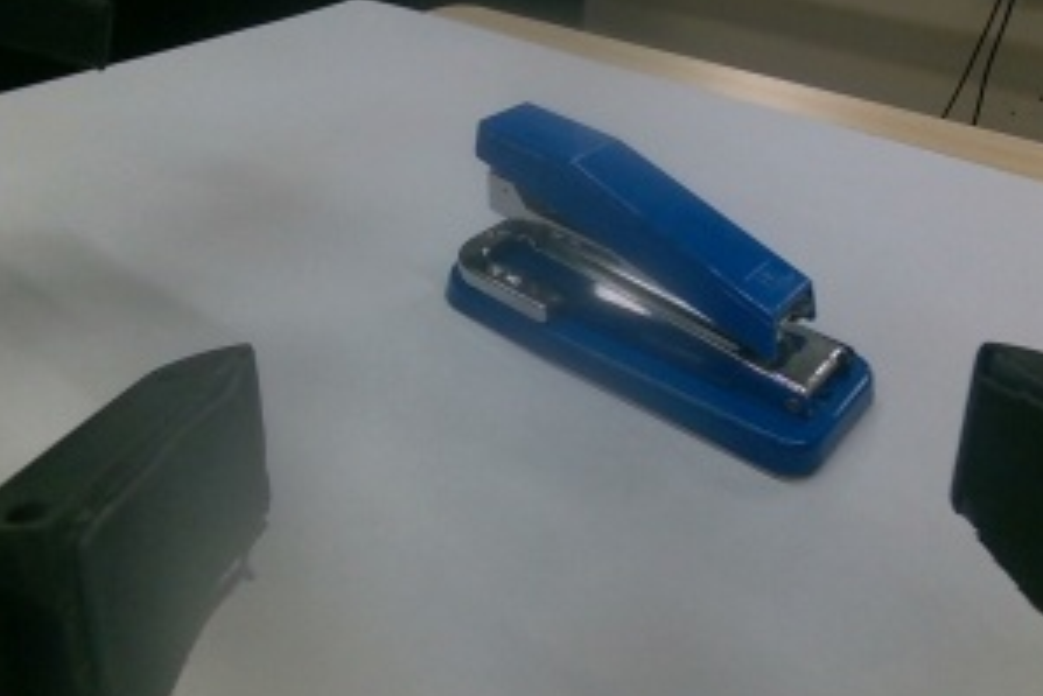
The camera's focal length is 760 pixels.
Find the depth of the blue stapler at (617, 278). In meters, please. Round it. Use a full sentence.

Along the camera's viewing axis, the blue stapler at (617, 278) is 0.22 m out.

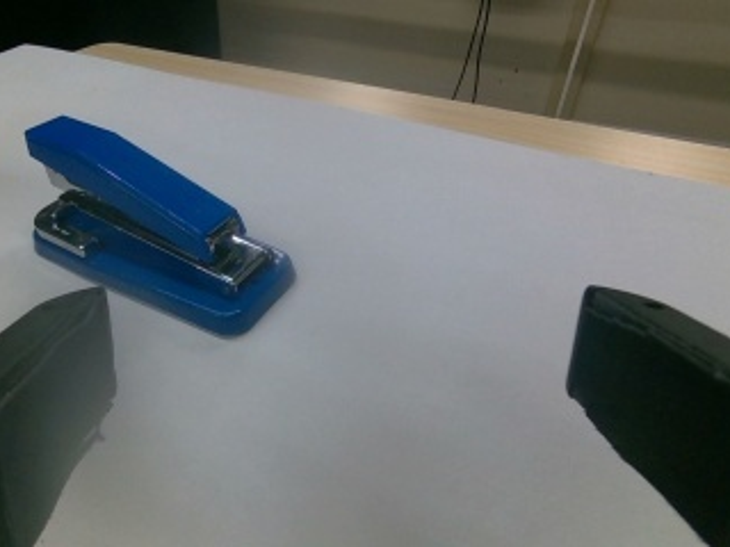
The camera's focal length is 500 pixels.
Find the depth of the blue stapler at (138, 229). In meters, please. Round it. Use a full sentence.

Along the camera's viewing axis, the blue stapler at (138, 229) is 0.22 m out.

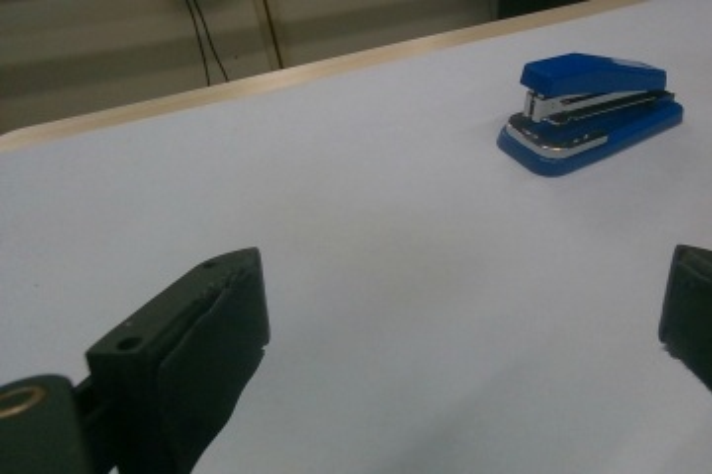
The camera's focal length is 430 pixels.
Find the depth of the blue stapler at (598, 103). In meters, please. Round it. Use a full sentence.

Along the camera's viewing axis, the blue stapler at (598, 103) is 0.27 m out.

